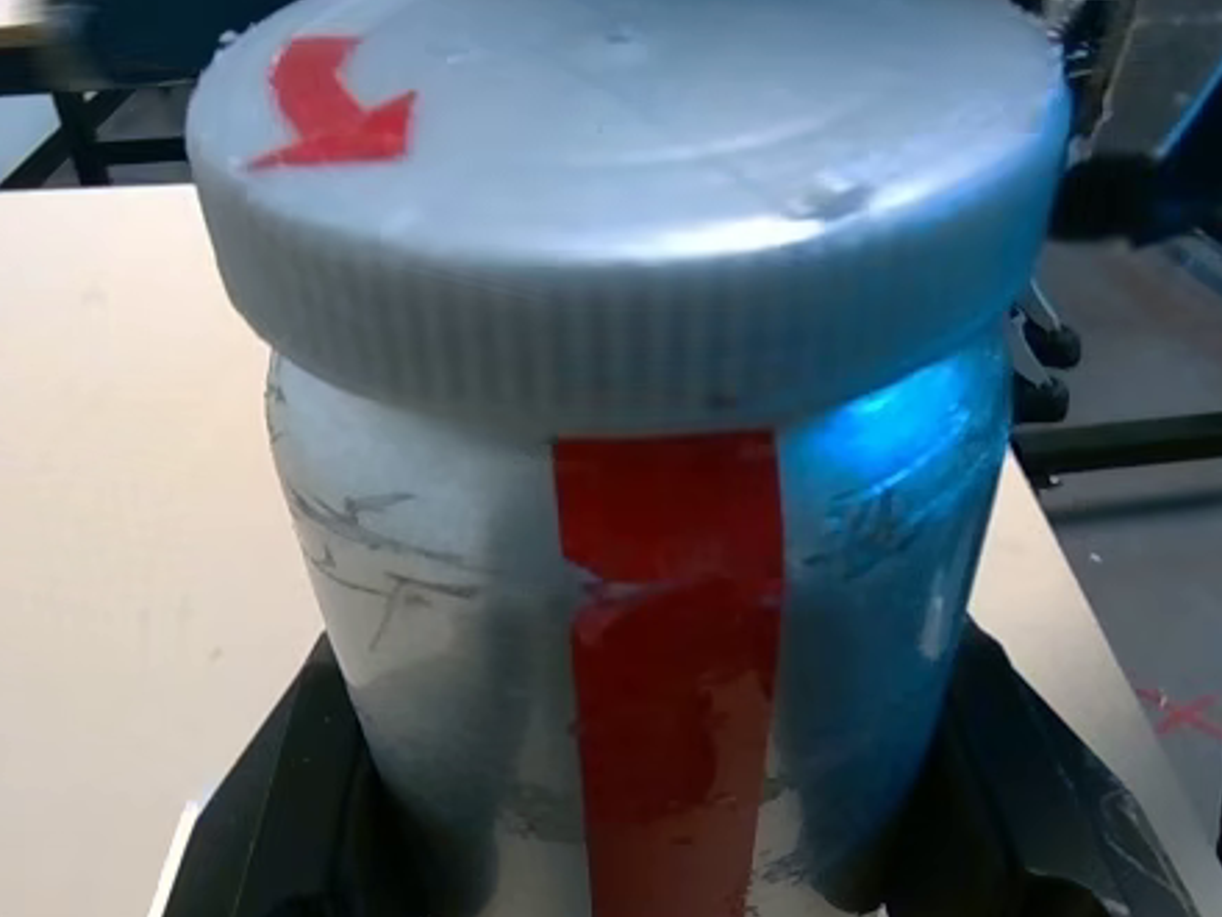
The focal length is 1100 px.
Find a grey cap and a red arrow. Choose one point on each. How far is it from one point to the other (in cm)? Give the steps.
Grey cap: pixel (642, 182), depth ≈ 6.7 cm
Red arrow: pixel (331, 126), depth ≈ 7.4 cm
Offset in the image plane ≈ 2.2 cm
Depth offset = 7.4 − 6.7 = 0.7 cm
Straight-line distance = √(offset in the image plane² + depth offset²) = √(2.2² + 0.7²) = 2.3 cm
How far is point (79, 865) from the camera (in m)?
0.265
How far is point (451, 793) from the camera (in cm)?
9.6
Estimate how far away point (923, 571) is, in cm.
8.2
